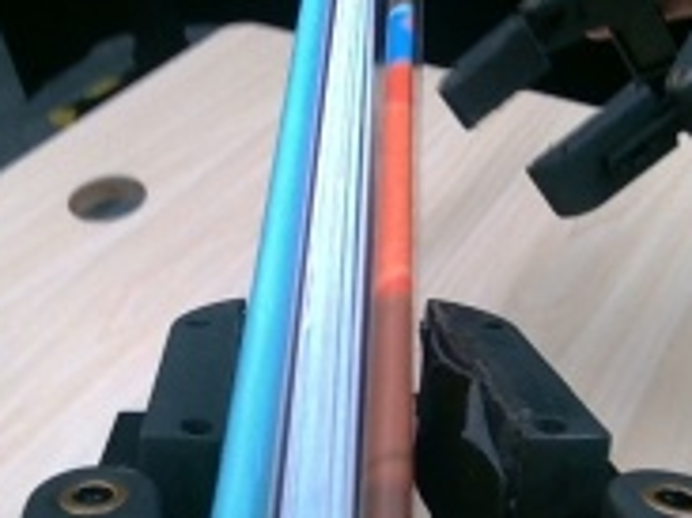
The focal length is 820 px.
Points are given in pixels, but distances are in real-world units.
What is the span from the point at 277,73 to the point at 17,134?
1323mm

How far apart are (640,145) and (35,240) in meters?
0.355

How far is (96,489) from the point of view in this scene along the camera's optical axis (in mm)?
70

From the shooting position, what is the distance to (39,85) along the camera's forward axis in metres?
1.697

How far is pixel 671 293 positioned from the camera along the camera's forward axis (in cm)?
44.5

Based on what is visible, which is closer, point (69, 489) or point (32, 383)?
point (69, 489)

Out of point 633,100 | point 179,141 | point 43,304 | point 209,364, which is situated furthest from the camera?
point 179,141

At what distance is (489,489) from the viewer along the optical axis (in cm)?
7.8

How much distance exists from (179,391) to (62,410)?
0.323 metres

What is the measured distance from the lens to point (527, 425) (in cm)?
7.7

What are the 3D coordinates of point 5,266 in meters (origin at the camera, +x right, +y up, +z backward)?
(-0.198, -0.004, -0.462)

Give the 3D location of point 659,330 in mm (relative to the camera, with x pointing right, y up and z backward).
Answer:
(155, -37, -423)

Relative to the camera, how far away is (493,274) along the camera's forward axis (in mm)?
457

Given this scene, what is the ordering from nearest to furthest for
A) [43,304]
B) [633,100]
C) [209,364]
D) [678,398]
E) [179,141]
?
1. [209,364]
2. [633,100]
3. [678,398]
4. [43,304]
5. [179,141]

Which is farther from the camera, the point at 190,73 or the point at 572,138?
the point at 190,73

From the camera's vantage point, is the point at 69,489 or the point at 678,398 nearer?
the point at 69,489

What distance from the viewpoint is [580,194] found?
0.845ft

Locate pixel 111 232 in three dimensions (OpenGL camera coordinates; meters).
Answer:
(-0.142, 0.016, -0.486)

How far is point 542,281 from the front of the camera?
45.1cm

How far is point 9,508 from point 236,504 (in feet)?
1.020

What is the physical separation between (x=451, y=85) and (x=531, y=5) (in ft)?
0.127

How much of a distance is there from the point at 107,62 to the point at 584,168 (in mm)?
1784

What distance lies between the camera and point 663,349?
0.413 m
